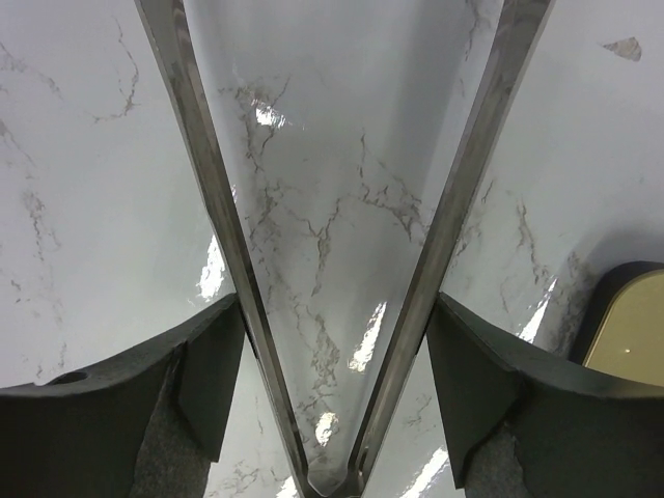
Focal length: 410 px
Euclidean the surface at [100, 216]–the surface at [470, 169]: 12.7 centimeters.
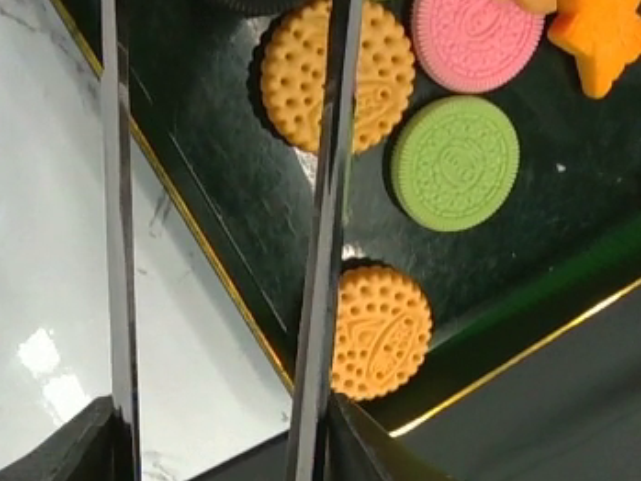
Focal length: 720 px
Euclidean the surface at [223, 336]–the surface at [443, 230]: 8.4 centimeters.
